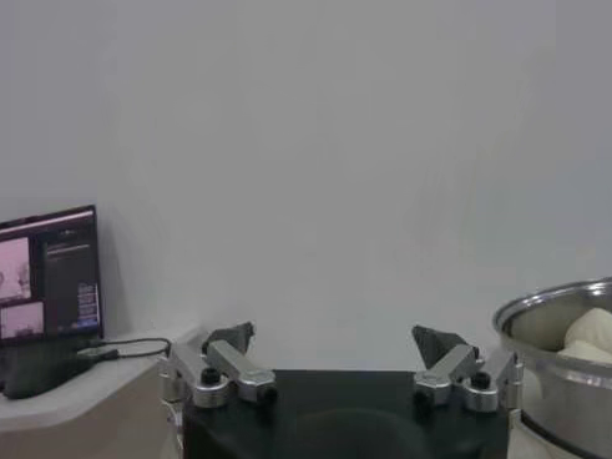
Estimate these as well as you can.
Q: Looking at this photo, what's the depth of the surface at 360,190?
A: 71.9 cm
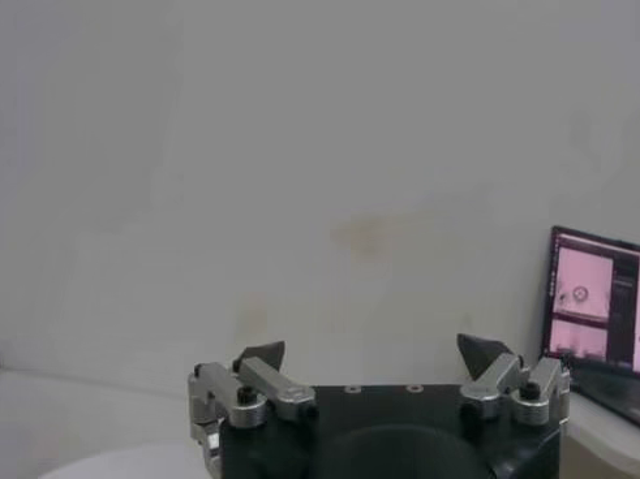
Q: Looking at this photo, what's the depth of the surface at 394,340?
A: 73.8 cm
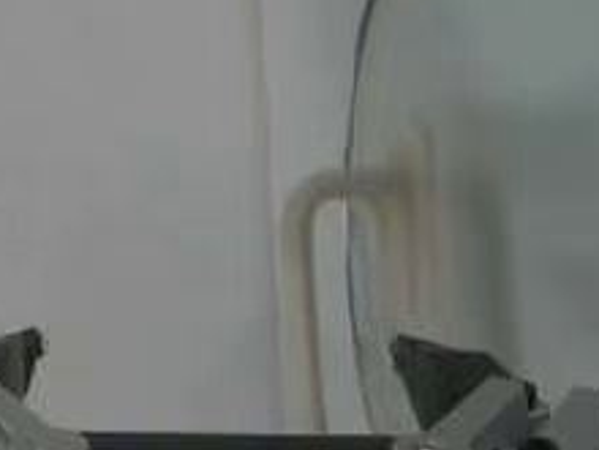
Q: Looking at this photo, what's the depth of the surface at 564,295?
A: 27.9 cm
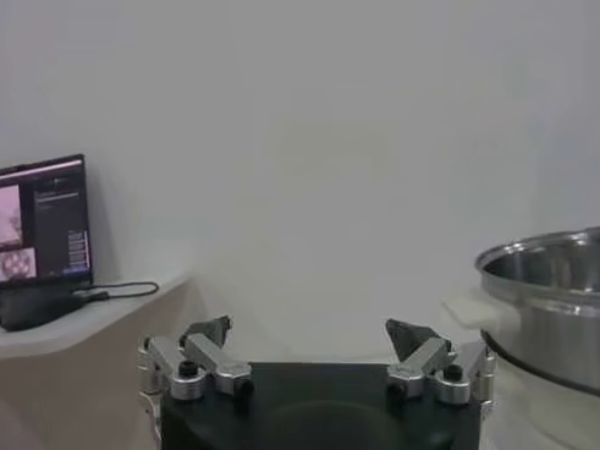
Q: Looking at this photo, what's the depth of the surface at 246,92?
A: 74.2 cm
